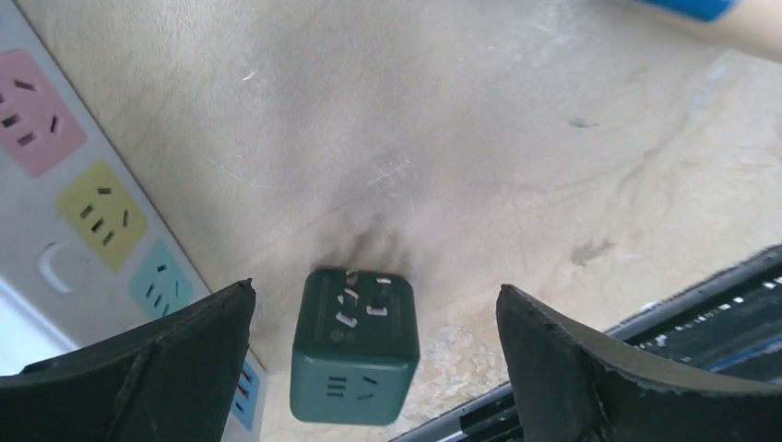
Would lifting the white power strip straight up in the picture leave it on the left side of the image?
yes
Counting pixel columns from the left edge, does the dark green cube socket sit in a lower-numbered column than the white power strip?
no
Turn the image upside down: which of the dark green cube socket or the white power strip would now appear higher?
the dark green cube socket
